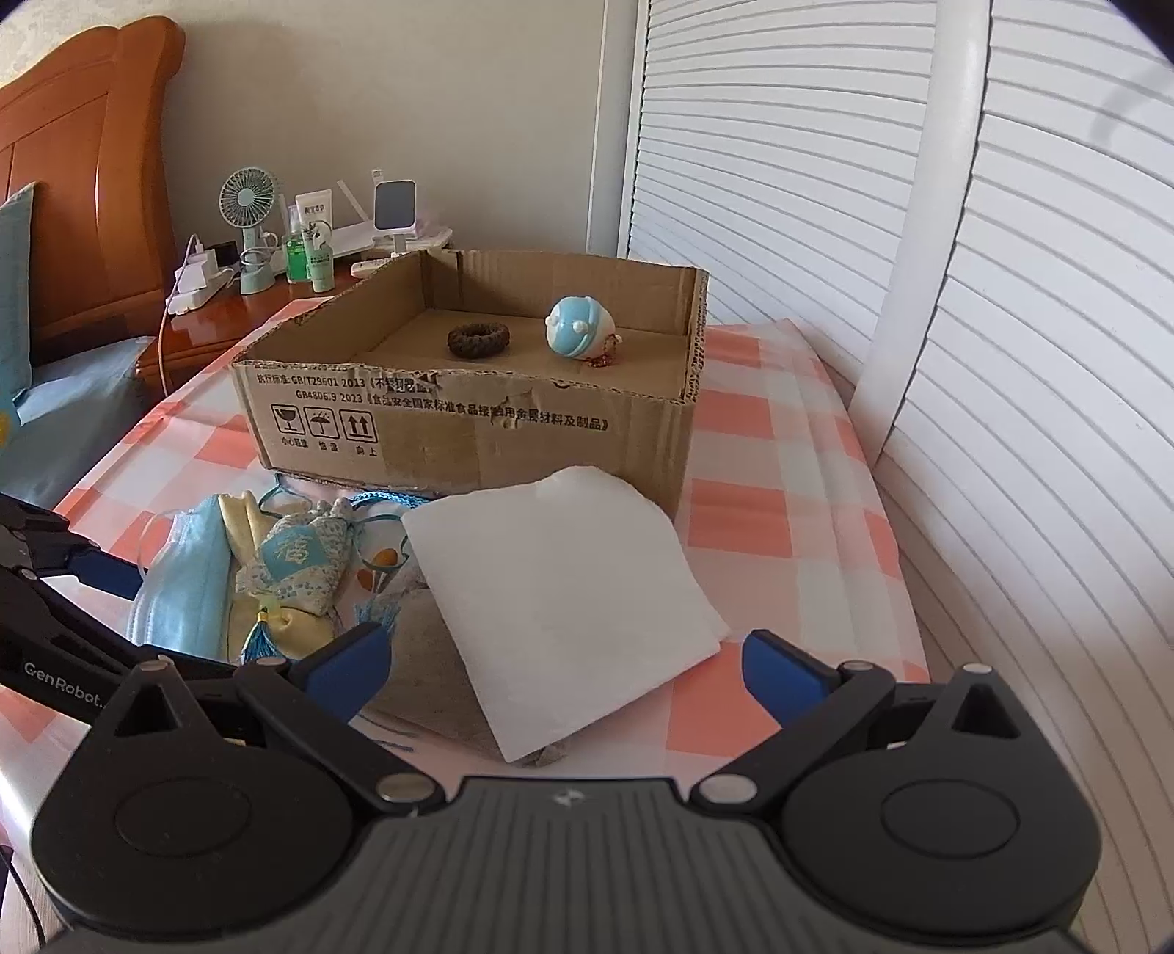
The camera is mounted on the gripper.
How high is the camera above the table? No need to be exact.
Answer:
19 cm
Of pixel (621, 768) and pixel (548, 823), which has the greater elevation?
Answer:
Pixel (548, 823)
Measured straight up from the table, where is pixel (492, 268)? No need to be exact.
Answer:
5 cm
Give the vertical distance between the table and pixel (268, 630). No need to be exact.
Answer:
2 cm
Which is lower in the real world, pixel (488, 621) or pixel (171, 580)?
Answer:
Pixel (171, 580)
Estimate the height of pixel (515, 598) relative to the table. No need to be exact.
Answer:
4 cm
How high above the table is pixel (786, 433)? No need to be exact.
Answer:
0 cm
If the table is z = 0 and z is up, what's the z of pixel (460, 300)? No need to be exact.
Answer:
2 cm
